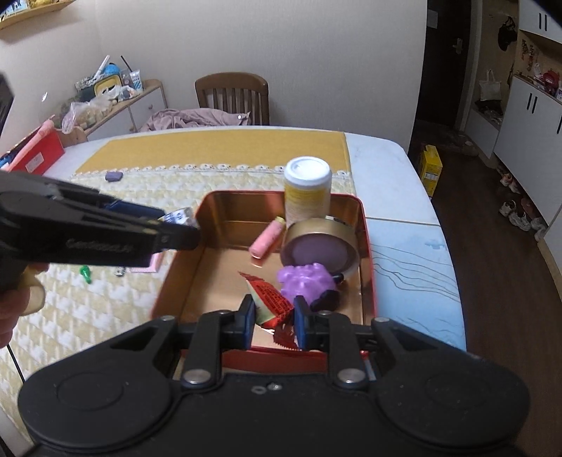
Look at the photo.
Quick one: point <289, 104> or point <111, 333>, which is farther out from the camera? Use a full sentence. Checking point <111, 333> against point <289, 104>, the farther from the camera turns out to be point <289, 104>.
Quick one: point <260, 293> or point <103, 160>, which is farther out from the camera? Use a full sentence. Checking point <103, 160> against point <260, 293>, the farther from the camera turns out to be point <103, 160>.
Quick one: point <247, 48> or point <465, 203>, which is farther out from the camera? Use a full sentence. Checking point <465, 203> against point <247, 48>, the farther from the camera turns out to be point <465, 203>.
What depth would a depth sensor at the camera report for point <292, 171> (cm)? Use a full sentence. The depth of point <292, 171> is 23.4 cm.
